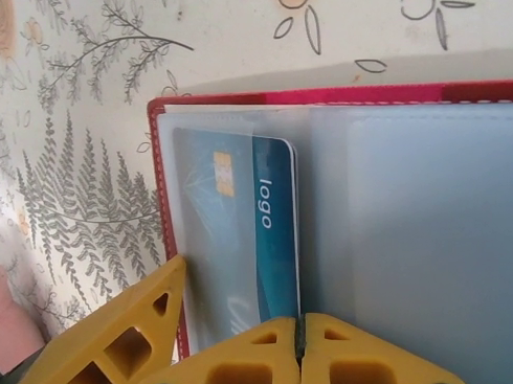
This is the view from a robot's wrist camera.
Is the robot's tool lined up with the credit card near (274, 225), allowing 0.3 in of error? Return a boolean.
false
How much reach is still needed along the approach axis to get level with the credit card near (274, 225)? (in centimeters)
1.9
